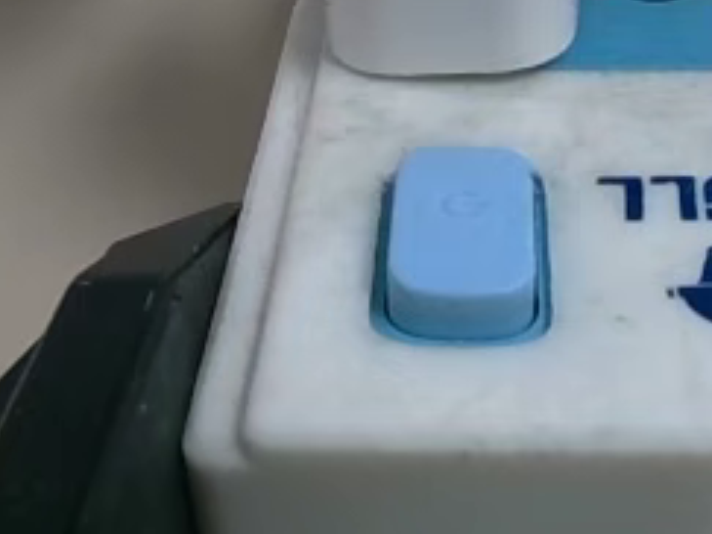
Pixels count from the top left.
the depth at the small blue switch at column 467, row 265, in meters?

0.082 m

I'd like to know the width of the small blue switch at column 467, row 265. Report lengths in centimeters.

1.1 cm

